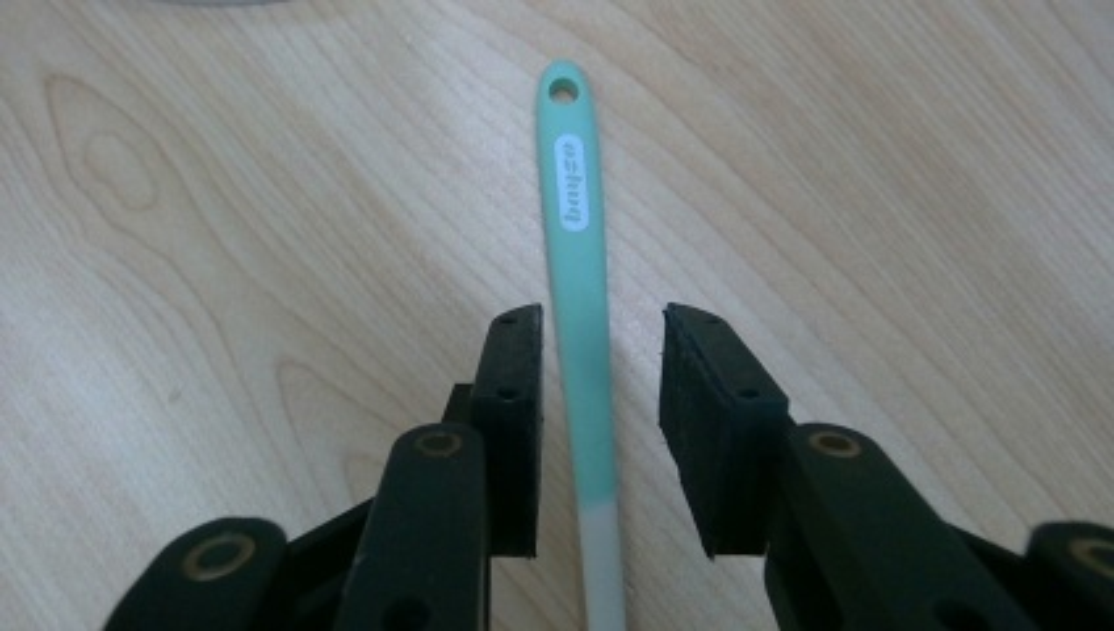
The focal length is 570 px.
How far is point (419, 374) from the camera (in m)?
0.142
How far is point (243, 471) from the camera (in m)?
0.138
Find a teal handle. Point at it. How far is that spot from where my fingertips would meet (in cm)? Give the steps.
Where the fingertips would meet: at (601, 348), depth ≈ 11.2 cm
Teal handle: at (566, 111), depth ≈ 14.5 cm
Ahead = object depth - fingertip depth = 14.5 - 11.2 = 3.3 cm
Right of the fingertips ≈ -0.6 cm
Down from the fingertips ≈ -5.8 cm
Total distance = √(ahead² + right² + down²) = √(3.3² + (-0.6)² + (-5.8)²) = 6.7 cm
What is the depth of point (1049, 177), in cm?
15.0
